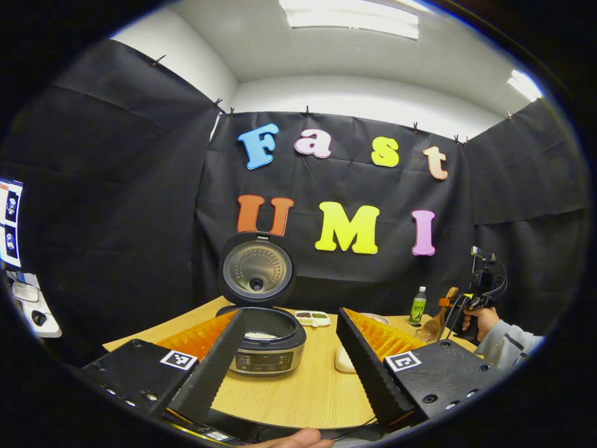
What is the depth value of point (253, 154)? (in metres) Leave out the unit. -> 1.131
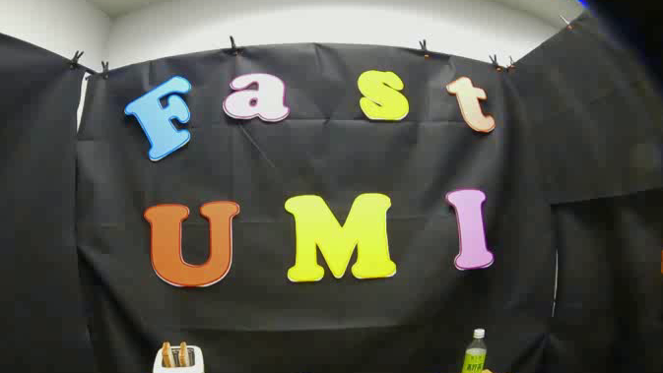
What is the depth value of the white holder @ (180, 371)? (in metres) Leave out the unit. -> 0.498
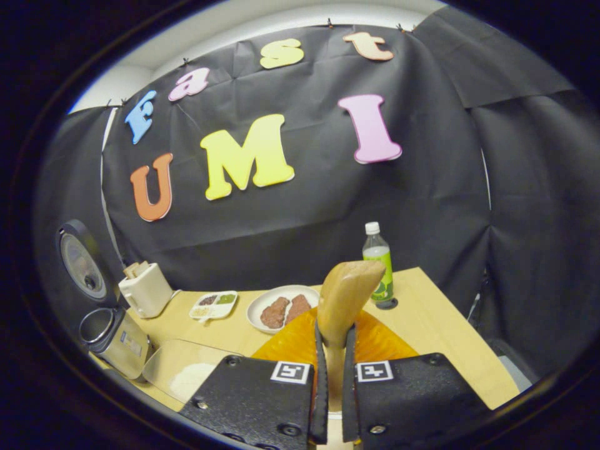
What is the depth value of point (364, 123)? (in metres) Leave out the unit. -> 0.575
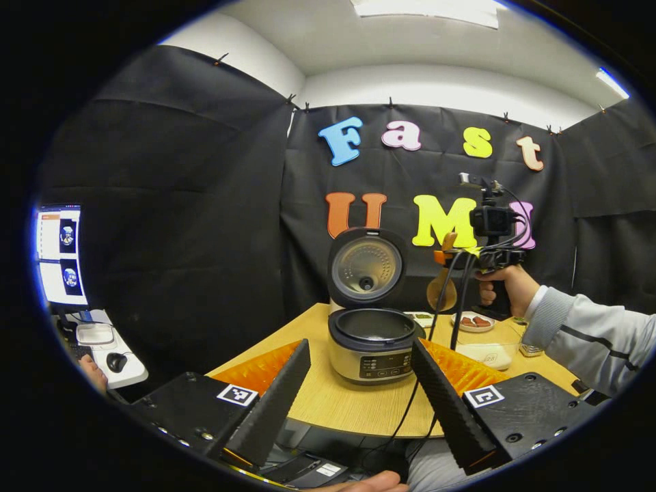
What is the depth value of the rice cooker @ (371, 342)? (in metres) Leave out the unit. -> 0.394
